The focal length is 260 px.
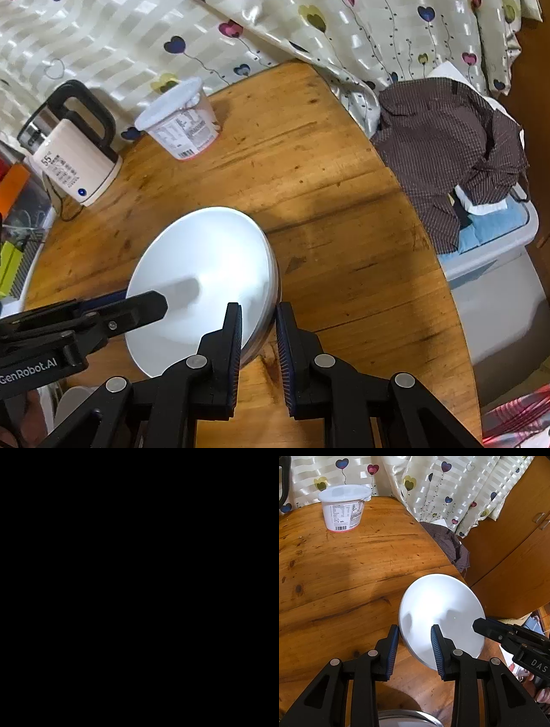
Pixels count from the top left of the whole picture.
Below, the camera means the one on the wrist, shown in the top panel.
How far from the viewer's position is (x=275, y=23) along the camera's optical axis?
1.250ft

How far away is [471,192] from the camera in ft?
1.433

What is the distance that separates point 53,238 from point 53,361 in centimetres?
61.7

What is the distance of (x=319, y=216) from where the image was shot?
0.736 feet

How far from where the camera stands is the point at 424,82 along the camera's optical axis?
1.481ft

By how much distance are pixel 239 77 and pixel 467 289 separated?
3.142ft

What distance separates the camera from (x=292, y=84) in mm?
396

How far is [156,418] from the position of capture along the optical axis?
0.157 ft

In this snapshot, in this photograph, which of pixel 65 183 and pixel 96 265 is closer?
pixel 96 265

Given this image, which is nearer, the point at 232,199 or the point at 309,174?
the point at 309,174

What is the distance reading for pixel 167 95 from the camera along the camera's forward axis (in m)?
0.350

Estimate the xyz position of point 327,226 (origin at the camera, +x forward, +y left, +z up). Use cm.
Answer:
(21.6, -4.4, -0.1)

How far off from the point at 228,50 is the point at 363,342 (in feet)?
1.936

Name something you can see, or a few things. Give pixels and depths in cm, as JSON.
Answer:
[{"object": "electric kettle", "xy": [72, 153], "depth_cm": 39.0}, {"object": "brown shirt", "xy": [456, 153], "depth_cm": 41.9}]

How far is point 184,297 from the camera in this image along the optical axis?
0.178 metres

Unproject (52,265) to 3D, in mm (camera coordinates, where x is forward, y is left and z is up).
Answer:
(409, 478, -82)

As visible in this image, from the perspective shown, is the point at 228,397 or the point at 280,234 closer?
the point at 228,397

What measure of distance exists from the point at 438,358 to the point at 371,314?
0.058m
